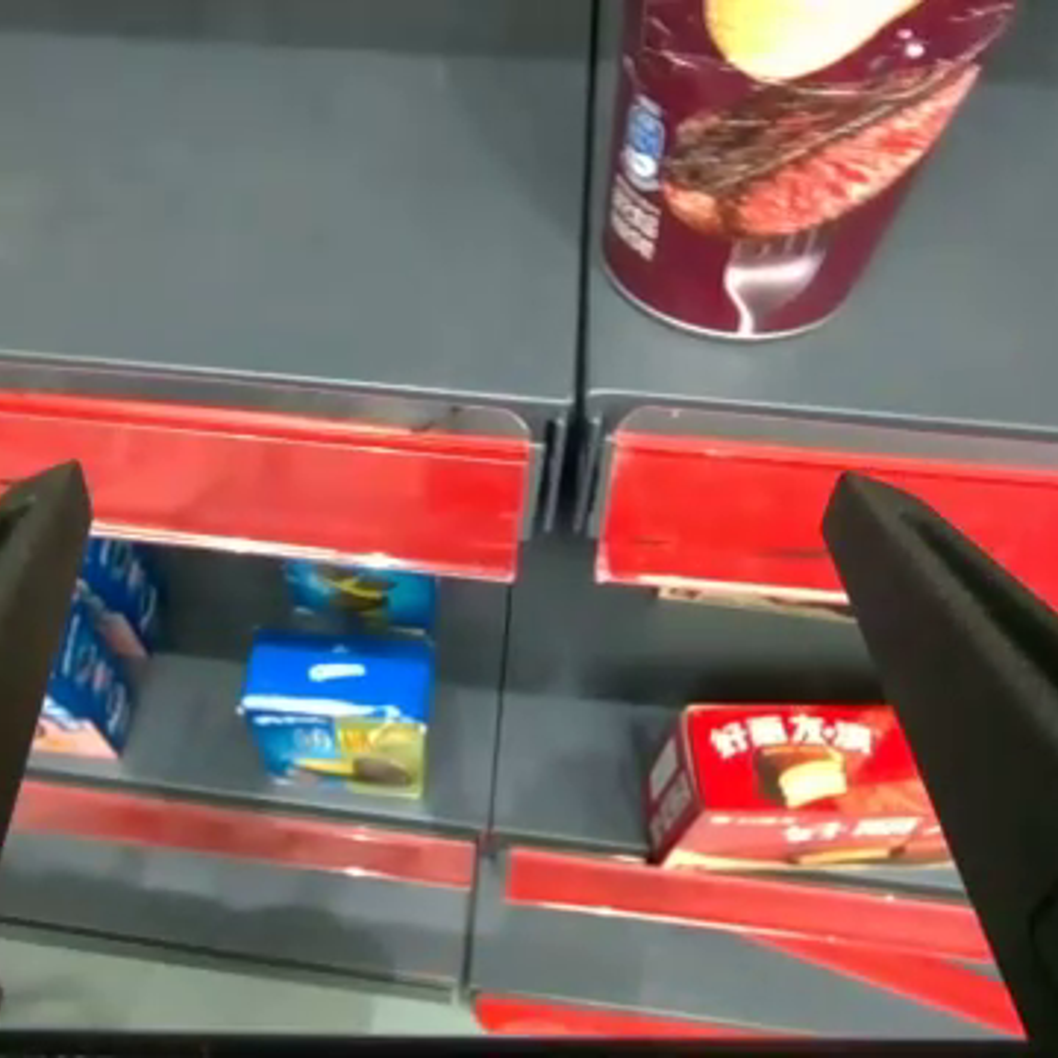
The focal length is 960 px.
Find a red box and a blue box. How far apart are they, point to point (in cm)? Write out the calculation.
Red box: pixel (783, 780), depth: about 47.8 cm
Blue box: pixel (336, 689), depth: about 49.6 cm
Offset across the image: about 22.9 cm
Depth offset = 49.6 - 47.8 = 1.8 cm
Straight-line distance = sqrt(offset across the image^2 + depth offset^2) = sqrt(22.9^2 + 1.8^2) = 23.0 cm
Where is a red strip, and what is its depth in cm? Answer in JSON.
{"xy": [756, 906], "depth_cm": 56.4}
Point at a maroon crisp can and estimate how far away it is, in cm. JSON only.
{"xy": [789, 101], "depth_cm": 18.8}
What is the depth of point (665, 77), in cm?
19.7
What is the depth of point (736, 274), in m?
0.22
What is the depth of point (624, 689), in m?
0.62
